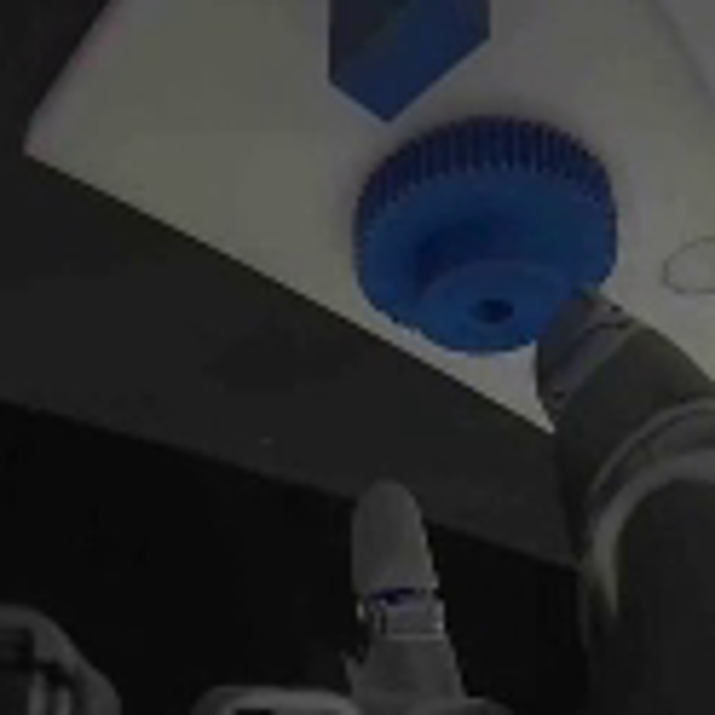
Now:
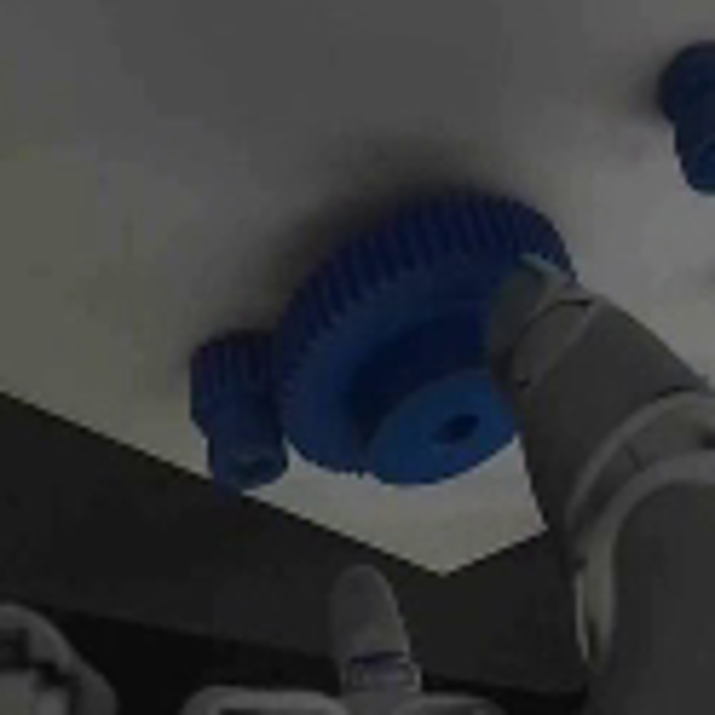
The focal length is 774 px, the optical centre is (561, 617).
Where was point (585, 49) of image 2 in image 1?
out of view
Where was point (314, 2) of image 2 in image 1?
out of view
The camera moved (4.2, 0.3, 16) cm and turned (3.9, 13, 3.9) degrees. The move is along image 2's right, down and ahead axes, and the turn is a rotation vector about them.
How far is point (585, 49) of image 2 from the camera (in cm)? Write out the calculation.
Same point in image 1: out of view, so can't triangulate
Estimated depth ≈ 10.5 cm
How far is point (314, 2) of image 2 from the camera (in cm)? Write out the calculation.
Same point in image 1: out of view, so can't triangulate
Estimated depth ≈ 8.6 cm
